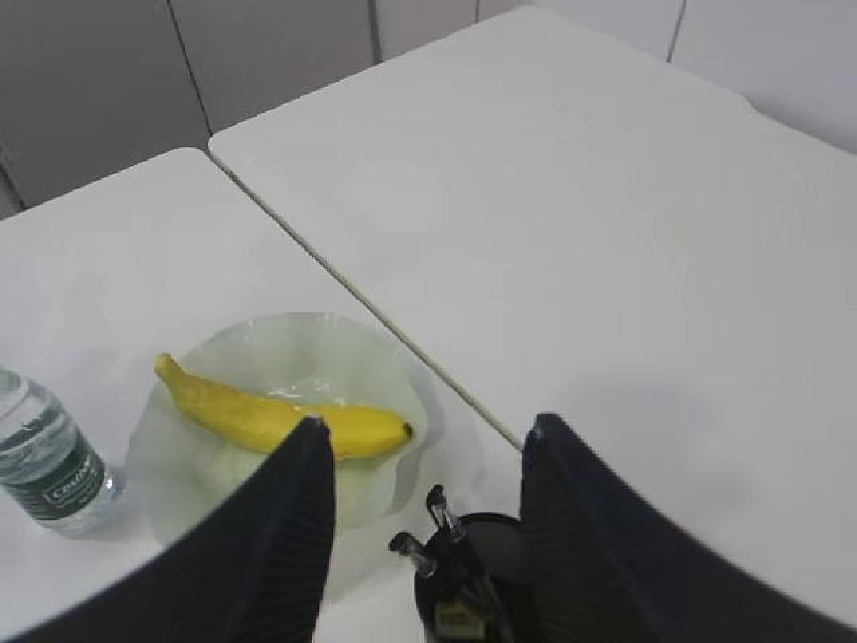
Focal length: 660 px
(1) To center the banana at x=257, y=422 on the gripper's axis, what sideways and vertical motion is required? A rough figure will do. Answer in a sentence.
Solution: Move the gripper 13 cm to the left and 24 cm down.
